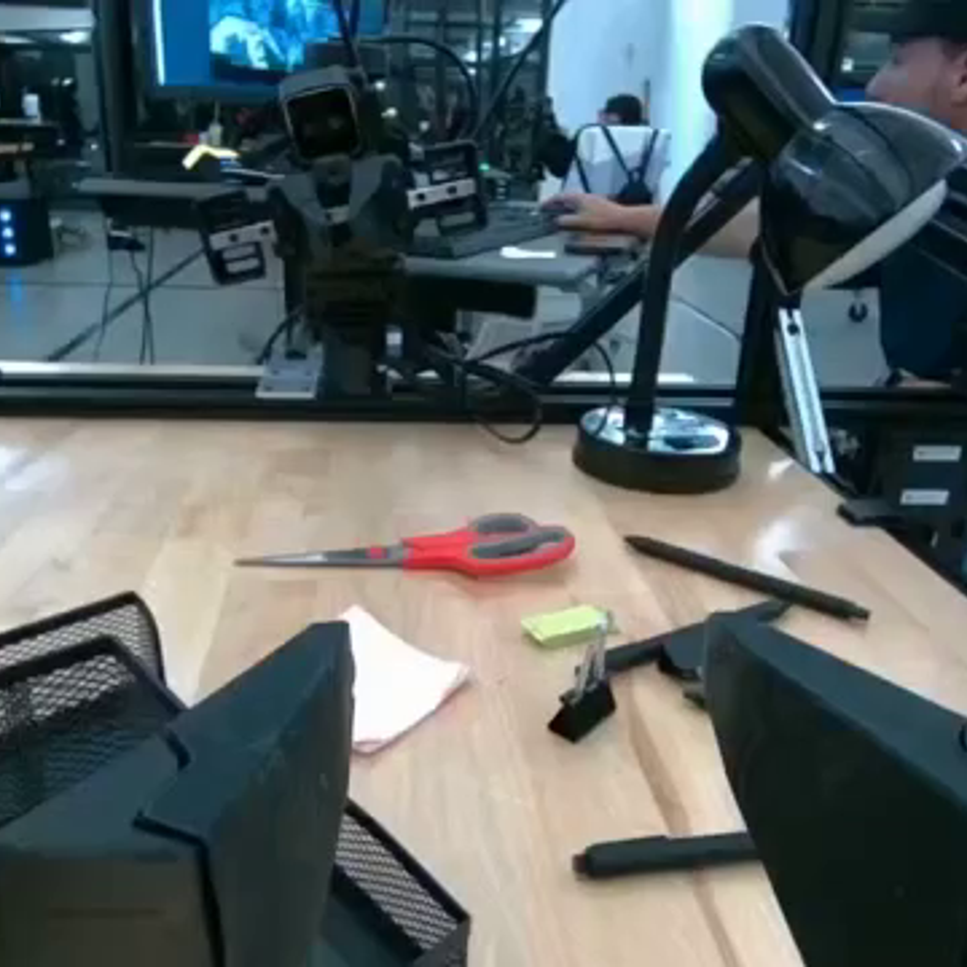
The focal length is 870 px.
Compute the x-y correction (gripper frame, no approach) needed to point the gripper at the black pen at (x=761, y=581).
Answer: right: 16.9 cm, down: 15.9 cm
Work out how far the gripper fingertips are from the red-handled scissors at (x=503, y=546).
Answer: 39.9 cm
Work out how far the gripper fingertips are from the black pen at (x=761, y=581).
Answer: 41.9 cm
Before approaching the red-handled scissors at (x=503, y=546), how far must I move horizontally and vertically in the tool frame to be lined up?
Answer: right: 2.4 cm, down: 14.7 cm
